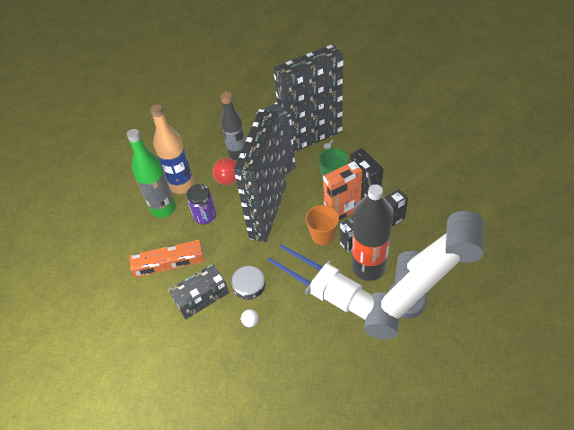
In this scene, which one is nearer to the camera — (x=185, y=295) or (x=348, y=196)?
(x=185, y=295)

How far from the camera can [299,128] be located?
1.629 m

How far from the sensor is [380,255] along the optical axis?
4.353 ft

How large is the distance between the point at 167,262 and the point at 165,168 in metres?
0.275

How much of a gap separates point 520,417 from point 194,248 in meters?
0.858

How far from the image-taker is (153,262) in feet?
4.736

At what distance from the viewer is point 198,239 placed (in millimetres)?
1527

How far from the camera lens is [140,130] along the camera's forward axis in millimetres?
1805

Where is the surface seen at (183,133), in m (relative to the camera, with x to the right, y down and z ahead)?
(-0.333, -0.264, 1.782)

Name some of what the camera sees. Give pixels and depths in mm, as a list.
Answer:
- box (343, 189): 1433 mm
- can (247, 282): 1395 mm
- bottle (151, 177): 1447 mm
- cup (322, 222): 1507 mm

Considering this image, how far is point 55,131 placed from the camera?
6.009ft

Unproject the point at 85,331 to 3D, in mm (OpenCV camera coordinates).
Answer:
(-504, 293, 1382)

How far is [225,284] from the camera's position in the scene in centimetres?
138.1

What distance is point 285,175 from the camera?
164.5 cm

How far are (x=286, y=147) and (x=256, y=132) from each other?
8.81 inches

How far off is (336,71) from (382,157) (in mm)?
296

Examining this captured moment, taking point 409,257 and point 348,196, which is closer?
point 409,257

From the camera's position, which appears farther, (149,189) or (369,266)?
(149,189)
